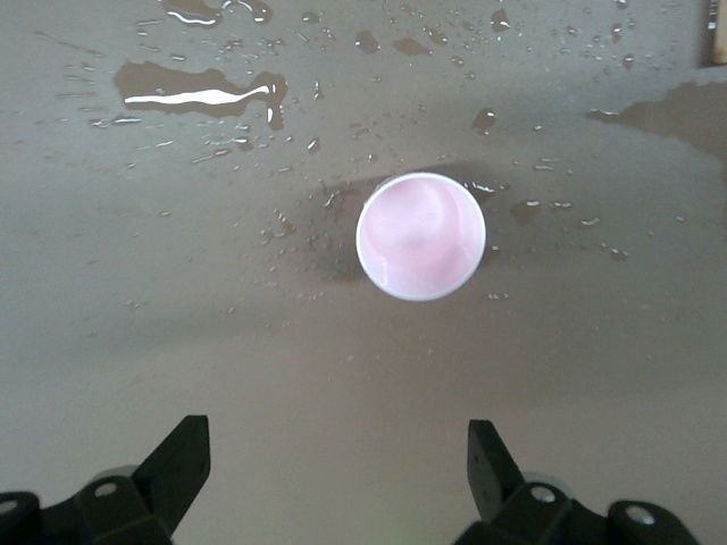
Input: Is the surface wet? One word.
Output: Yes
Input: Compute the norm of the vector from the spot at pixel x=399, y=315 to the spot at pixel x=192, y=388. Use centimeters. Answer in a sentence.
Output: The direct distance between the spot at pixel x=399, y=315 and the spot at pixel x=192, y=388 works out to 20 cm.
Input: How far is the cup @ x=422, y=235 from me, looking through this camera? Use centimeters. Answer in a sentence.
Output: Along the camera's viewing axis, the cup @ x=422, y=235 is 32 cm out.
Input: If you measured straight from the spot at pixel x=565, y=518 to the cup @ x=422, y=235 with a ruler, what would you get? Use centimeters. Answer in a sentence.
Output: A straight line from the spot at pixel x=565, y=518 to the cup @ x=422, y=235 would be 24 cm long.
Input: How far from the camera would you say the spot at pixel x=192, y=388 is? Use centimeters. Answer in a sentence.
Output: The camera sees the spot at pixel x=192, y=388 at a depth of 39 cm.
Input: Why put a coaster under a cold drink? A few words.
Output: To protect the table from moisture
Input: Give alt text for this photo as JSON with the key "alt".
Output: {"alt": "A round pink object with a pale rim on a grey surface, with black gripper fingers below"}
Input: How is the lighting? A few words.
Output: Dim, with some bright reflections
